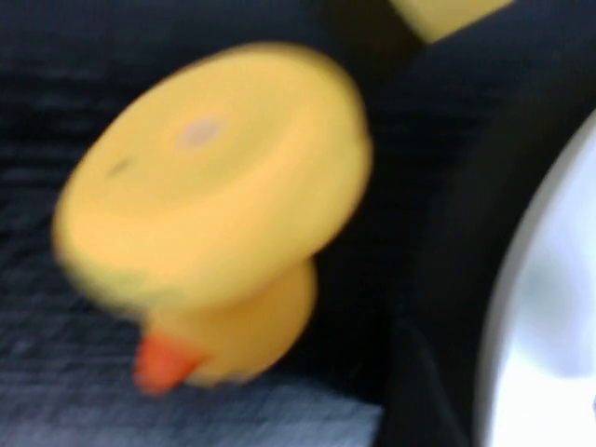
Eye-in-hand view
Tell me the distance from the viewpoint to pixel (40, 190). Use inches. about 4.4 inches
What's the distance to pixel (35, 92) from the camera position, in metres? about 0.111 metres
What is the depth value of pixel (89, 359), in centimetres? about 11.7 centimetres
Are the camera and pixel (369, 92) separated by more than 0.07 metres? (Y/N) Y
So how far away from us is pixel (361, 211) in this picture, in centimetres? about 12.4 centimetres
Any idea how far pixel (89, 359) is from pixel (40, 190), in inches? about 1.4 inches
